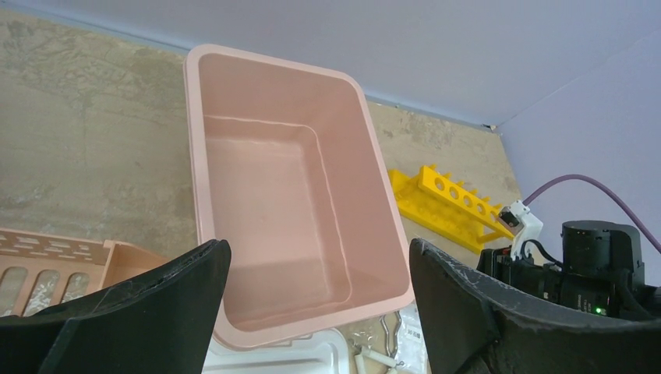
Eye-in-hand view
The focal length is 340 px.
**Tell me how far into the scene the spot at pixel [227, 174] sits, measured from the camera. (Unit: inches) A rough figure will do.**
The camera is 18 inches from the spot at pixel [227, 174].

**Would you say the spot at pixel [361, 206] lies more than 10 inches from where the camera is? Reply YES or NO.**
YES

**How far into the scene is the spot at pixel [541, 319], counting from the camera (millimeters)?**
It's about 62 millimeters away.

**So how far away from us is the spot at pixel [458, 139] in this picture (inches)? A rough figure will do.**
The depth is 31 inches.

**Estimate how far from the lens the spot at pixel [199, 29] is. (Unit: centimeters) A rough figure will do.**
Close to 49 centimeters.

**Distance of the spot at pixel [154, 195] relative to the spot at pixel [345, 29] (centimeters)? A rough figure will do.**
Straight line: 37 centimeters.

